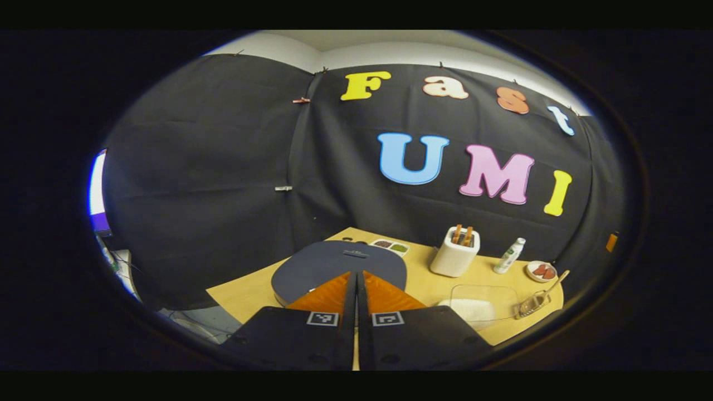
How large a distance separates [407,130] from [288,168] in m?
0.83

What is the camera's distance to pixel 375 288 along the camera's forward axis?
0.385ft

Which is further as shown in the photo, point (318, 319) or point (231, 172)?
point (231, 172)

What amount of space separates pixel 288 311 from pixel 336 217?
3.552 ft

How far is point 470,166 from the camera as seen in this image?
0.72 metres

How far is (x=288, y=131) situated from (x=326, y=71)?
57.8cm

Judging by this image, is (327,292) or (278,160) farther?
(278,160)

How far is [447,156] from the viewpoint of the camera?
2.506 feet

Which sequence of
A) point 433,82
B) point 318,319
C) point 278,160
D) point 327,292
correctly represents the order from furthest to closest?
point 278,160 > point 433,82 > point 327,292 > point 318,319

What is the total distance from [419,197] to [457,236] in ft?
1.22

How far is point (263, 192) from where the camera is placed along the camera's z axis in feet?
3.40

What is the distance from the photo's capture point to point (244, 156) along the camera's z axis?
851 mm

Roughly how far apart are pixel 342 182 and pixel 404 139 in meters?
0.45

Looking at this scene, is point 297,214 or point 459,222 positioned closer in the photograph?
point 459,222

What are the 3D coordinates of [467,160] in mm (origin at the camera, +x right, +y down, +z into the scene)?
(541, -238, 720)

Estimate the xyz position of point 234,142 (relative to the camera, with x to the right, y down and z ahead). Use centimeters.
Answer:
(-67.7, -38.4, 76.3)

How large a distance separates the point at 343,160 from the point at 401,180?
36.1cm

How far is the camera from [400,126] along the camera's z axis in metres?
0.82

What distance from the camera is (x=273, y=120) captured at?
922mm

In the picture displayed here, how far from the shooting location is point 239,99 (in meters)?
0.67

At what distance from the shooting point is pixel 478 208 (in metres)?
0.75

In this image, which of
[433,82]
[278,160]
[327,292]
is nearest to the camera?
[327,292]

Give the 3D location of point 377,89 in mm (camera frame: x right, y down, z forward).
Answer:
(122, -737, 814)
